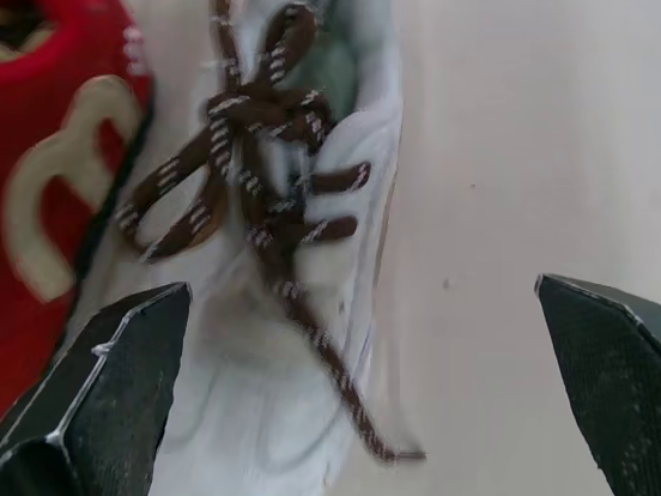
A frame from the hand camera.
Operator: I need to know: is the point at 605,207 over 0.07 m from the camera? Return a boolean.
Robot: true
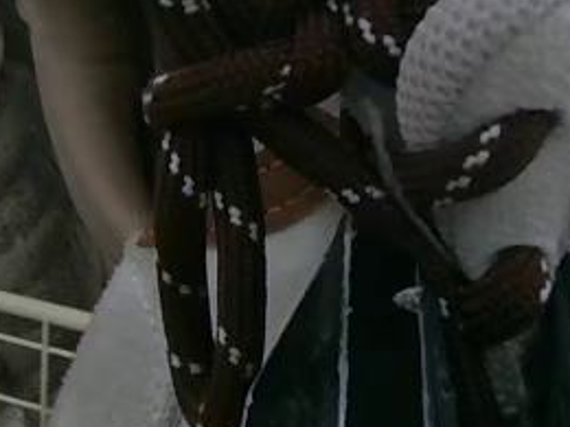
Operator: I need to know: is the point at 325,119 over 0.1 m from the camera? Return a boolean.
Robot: false
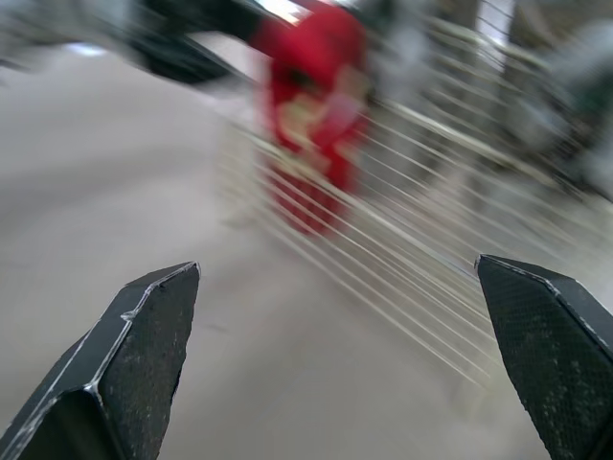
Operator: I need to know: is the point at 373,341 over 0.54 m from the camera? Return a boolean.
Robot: false
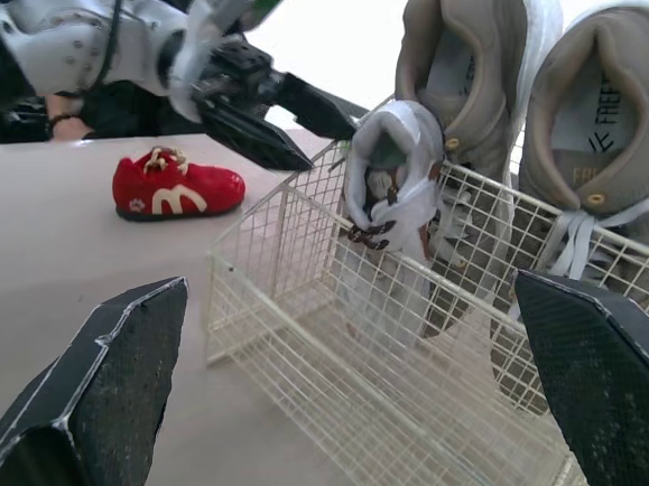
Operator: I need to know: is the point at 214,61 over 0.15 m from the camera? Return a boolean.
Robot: true
